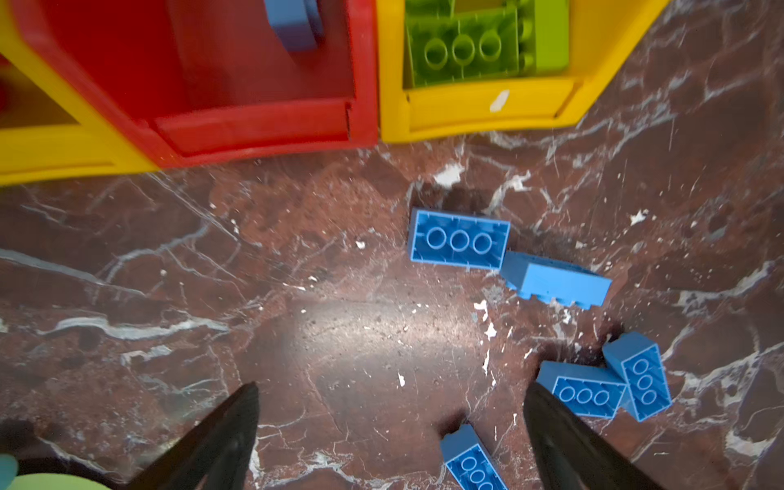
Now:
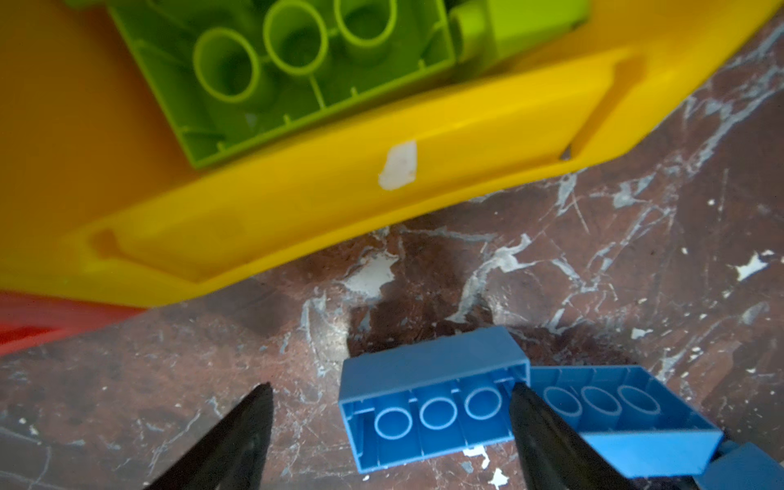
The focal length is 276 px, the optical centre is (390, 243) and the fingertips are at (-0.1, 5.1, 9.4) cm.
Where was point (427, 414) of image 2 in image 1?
[454, 239]
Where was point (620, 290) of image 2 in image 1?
[571, 215]
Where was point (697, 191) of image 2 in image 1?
[612, 168]
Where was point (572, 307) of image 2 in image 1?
[546, 220]
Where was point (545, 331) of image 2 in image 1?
[531, 231]
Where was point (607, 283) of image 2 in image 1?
[565, 210]
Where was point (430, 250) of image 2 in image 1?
[481, 168]
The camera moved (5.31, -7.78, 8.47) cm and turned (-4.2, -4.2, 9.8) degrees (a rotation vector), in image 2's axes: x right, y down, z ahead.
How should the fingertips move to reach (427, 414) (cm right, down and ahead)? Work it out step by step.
Match in image 1: (454, 239)
Lens distortion: small
Corrected for the turn = (454, 239) rotated by (4.2, 4.2, -9.8) degrees = (473, 206)
Parallax in y = 206 - 414 = -208 px
Pixels from centre = 206 - 243 = -37 px
Depth = (focal length * move down - pixels from centre * move ahead) / parallax = (276 * (-7.78) - (-37) * 8.47) / (-208) = (-2147.28 - (-313.39)) / (-208) = -1833.89 / (-208) = 8.8 cm
Right of the camera ≈ 1.2 cm
Down from the camera ≈ 5.1 cm
Offset = (right, down, depth) - fingertips = (1.2, 5.1, 8.8) - (-0.1, 5.1, 9.4) = (1.3, 0.0, -0.6) cm
Would the fingertips close on that exact spot? yes
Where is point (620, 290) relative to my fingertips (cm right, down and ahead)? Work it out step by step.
Match in image 1: (571, 215)
Lens distortion: small
Corrected for the turn = (571, 215) rotated by (4.2, 4.2, -9.8) degrees = (594, 158)
Parallax in y = 158 - 290 = -132 px
Pixels from centre = 158 - 243 = -85 px
Depth = (focal length * move down - pixels from centre * move ahead) / parallax = (276 * (-7.78) - (-85) * 8.47) / (-132) = (-2147.28 - (-719.95)) / (-132) = -1427.33 / (-132) = 10.8 cm
Right of the camera = (x - centre x) * depth / focal length = (620 - 390) * 10.8 / 276 = 9.0 cm
Down from the camera = (y - centre y) * depth / focal length = (290 - 243) * 10.8 / 276 = 1.8 cm
Offset = (right, down, depth) - fingertips = (9.0, 1.8, 10.8) - (-0.1, 5.1, 9.4) = (9.1, -3.3, 1.4) cm
Would the fingertips close on that exact spot? no
